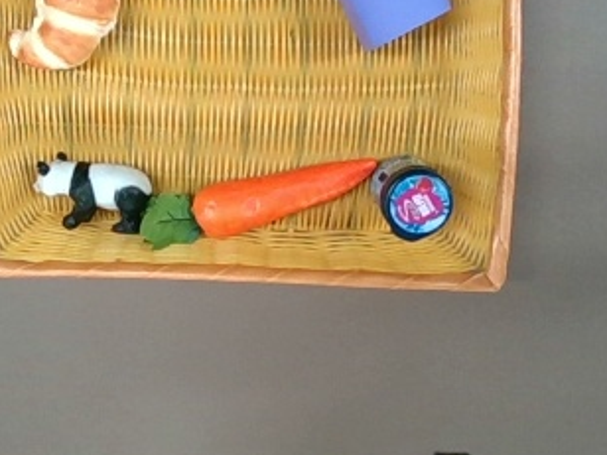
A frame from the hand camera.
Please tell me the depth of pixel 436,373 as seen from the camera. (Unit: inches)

Around 25.4 inches.

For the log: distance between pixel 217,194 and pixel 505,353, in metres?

It's about 0.273 metres.

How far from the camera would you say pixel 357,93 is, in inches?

23.4 inches from the camera.

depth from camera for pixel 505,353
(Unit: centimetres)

The depth is 64.5 centimetres.

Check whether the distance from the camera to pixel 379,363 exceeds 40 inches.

no

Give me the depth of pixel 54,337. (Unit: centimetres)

Roughly 62.9 centimetres.

